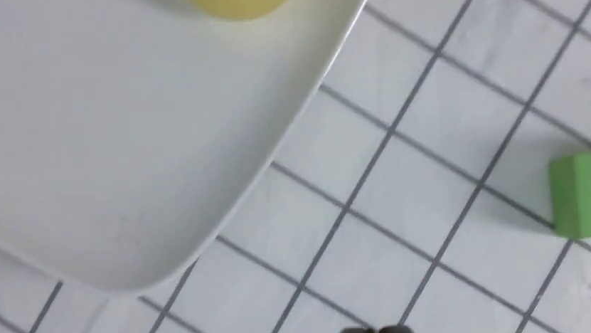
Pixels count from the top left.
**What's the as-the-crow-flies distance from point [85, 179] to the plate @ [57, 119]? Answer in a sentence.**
The distance separating point [85, 179] and the plate @ [57, 119] is roughly 30 millimetres.

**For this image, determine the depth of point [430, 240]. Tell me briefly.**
The depth at point [430, 240] is 297 millimetres.

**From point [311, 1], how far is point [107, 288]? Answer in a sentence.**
Measured point to point, point [311, 1] and point [107, 288] are 159 millimetres apart.

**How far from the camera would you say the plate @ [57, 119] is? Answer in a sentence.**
Relative to the camera, the plate @ [57, 119] sits at a depth of 310 millimetres.

